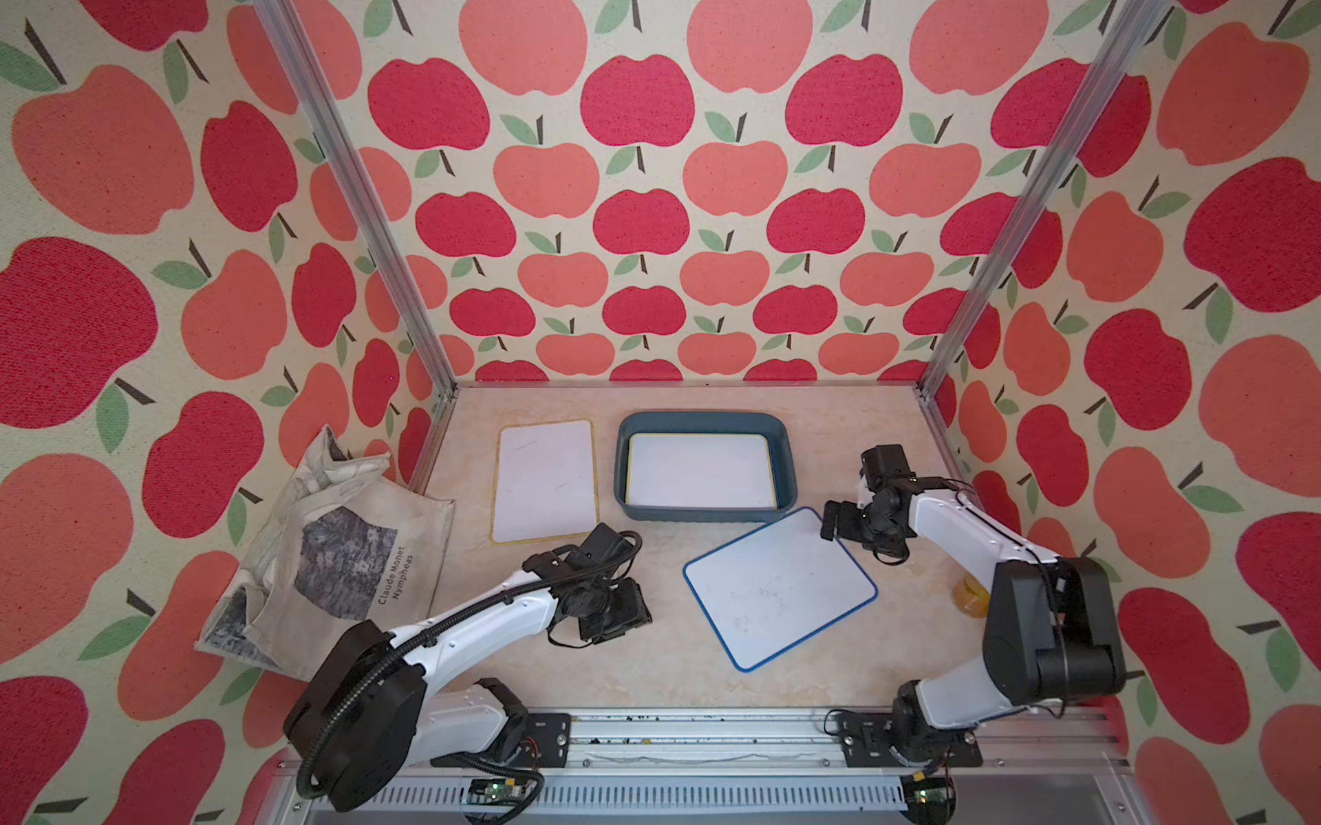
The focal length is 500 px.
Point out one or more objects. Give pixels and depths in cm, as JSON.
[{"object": "dark teal storage box", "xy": [689, 467], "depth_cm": 105.1}]
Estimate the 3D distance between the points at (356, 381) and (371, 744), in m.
0.69
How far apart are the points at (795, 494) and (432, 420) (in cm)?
87.2
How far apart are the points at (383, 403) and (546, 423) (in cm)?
33.3
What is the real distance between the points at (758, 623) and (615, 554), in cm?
33.1
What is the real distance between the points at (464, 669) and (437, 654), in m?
0.04
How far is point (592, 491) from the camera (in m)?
1.04
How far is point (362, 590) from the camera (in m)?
0.83
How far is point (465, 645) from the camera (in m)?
0.48
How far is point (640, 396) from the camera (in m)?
1.21
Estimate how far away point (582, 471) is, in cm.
107.6
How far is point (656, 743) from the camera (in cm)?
76.6
